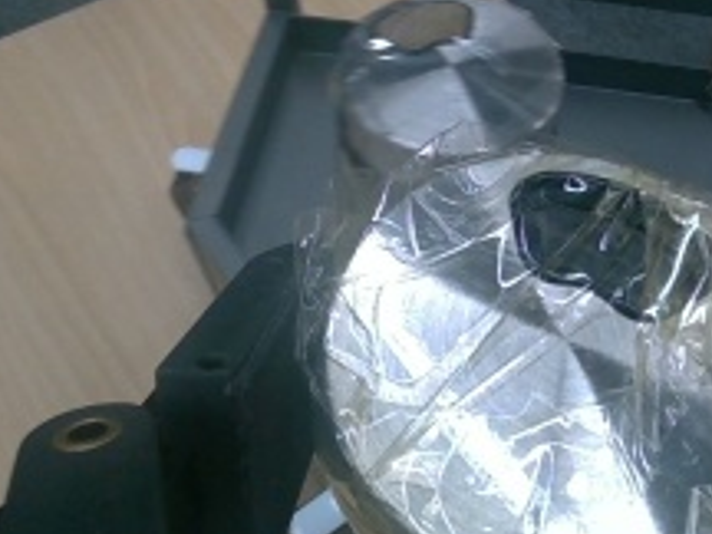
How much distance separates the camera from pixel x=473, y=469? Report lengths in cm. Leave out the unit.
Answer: 7.9
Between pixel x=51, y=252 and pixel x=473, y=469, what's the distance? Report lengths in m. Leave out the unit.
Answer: 0.437
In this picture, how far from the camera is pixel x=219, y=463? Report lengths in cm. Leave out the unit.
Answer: 7.7
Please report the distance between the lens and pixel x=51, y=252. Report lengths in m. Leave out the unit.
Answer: 0.469
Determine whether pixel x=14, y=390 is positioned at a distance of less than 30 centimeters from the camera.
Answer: no
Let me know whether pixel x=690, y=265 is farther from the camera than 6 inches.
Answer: no
